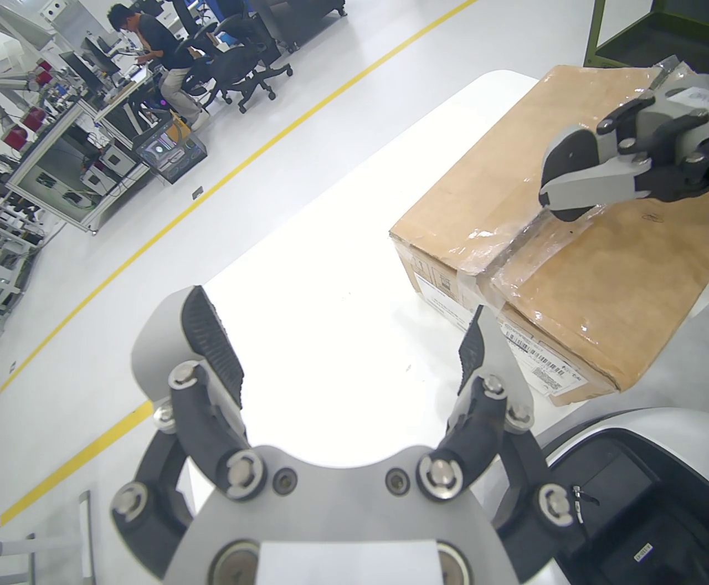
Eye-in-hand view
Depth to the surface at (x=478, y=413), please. 3.0 inches
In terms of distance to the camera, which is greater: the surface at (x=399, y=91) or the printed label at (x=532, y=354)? The surface at (x=399, y=91)
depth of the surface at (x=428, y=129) 22.5 inches
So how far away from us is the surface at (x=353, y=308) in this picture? 18.4 inches
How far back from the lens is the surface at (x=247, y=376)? 19.6 inches
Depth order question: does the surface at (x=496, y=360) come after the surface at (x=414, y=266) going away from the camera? No
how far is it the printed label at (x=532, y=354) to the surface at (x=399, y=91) 80.5 inches
